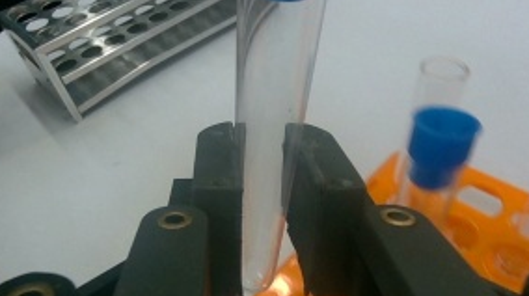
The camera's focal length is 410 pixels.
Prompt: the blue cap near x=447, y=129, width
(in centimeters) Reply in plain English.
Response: The real-world width of the blue cap near x=447, y=129 is close to 1.4 cm.

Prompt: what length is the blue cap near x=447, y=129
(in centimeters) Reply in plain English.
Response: Based on the photo, the length of the blue cap near x=447, y=129 is estimated at 2.2 cm.

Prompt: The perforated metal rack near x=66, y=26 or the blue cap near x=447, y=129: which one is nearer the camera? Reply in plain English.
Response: From the camera's viewpoint, the closer of the perforated metal rack near x=66, y=26 and the blue cap near x=447, y=129 is the blue cap.

